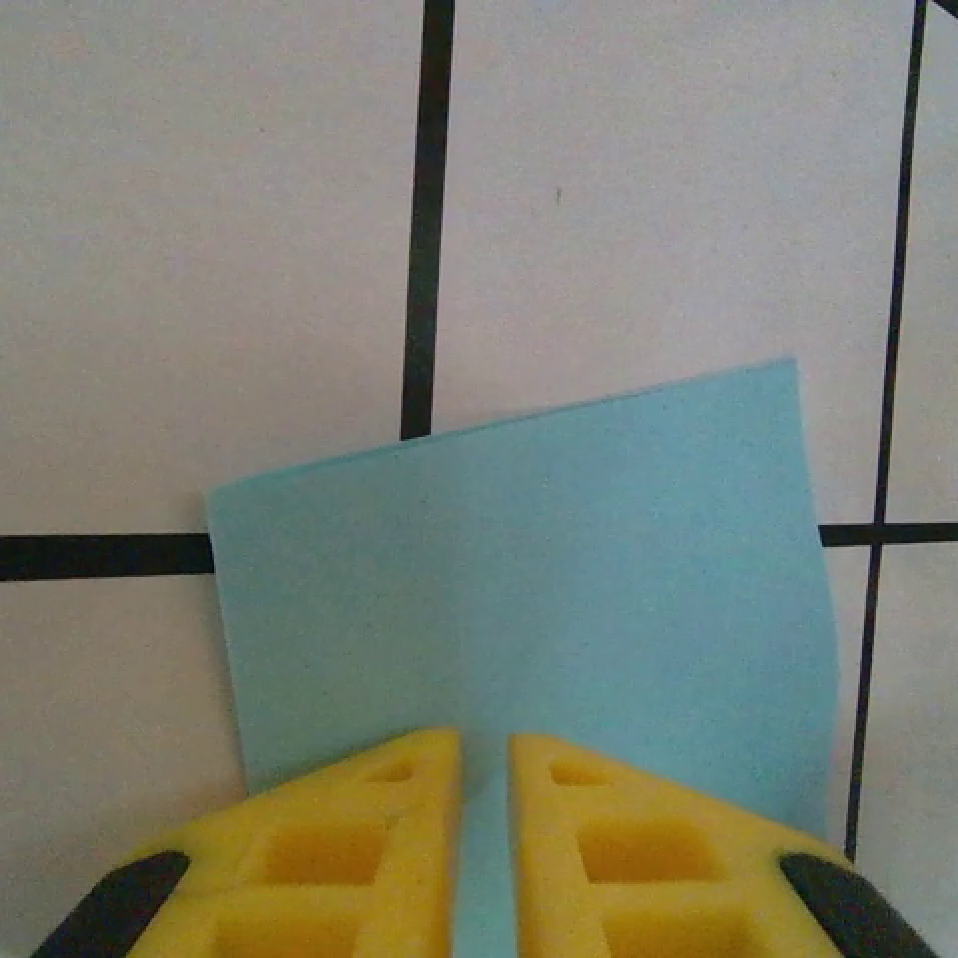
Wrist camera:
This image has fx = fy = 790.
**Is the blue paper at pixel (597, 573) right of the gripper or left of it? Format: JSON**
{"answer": "right"}

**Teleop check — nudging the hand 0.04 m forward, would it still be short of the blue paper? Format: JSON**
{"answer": false}

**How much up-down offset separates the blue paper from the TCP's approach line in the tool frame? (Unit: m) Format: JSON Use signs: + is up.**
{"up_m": 0.014}

